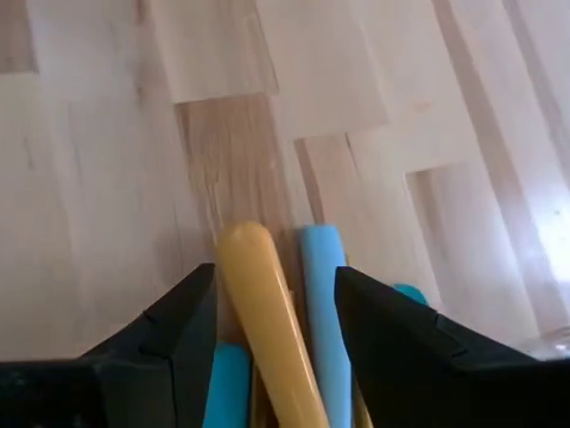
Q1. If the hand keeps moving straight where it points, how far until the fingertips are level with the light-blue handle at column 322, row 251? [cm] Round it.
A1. 3

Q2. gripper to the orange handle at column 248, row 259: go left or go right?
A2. left

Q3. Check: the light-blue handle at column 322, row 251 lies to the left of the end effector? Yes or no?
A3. no

